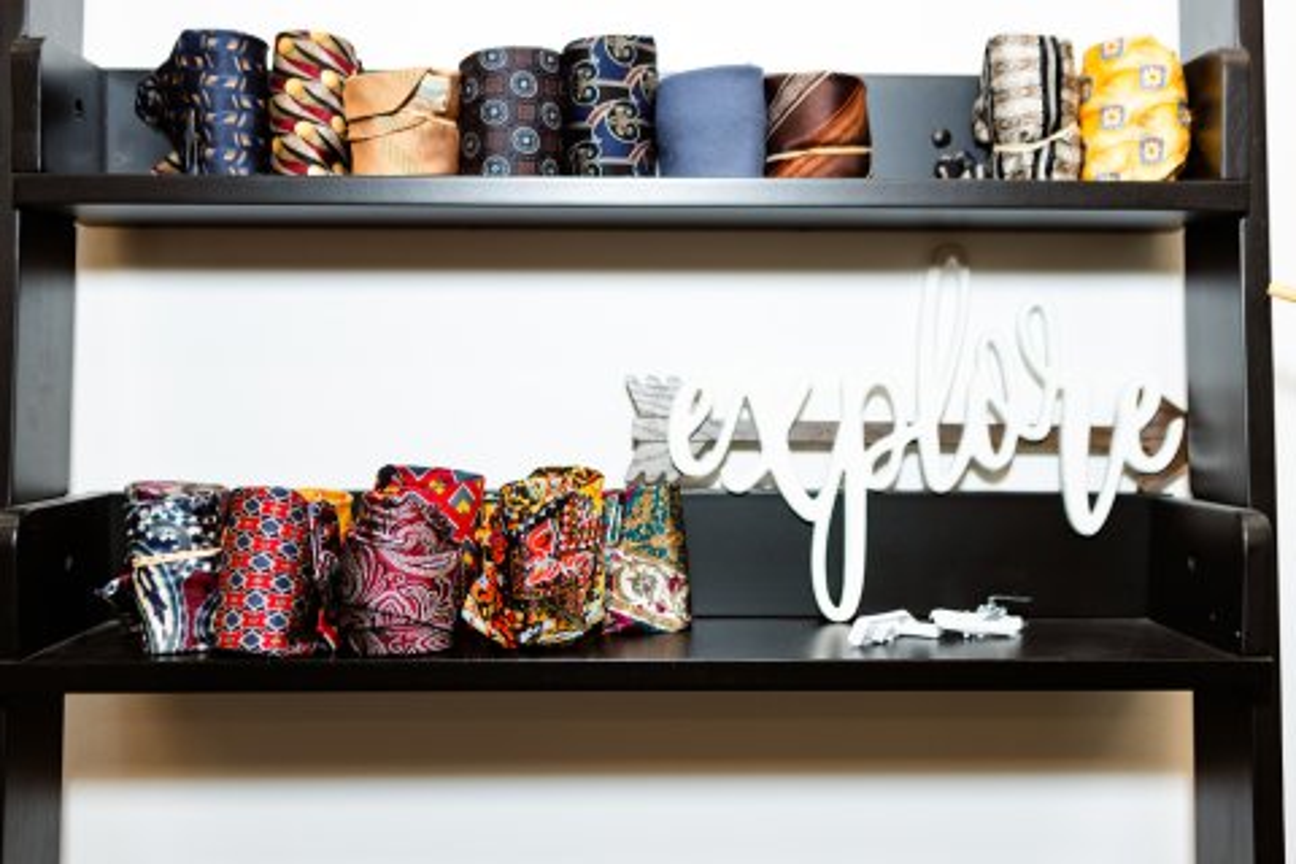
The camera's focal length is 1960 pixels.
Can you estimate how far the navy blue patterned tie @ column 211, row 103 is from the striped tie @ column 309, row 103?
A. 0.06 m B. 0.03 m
A
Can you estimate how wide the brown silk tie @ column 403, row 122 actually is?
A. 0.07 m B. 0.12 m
A
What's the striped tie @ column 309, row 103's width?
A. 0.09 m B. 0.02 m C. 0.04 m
C
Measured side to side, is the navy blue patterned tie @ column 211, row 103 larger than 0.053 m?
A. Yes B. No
A
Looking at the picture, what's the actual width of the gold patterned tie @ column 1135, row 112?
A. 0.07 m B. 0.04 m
A
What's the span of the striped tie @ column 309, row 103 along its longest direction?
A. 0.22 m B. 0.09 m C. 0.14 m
B
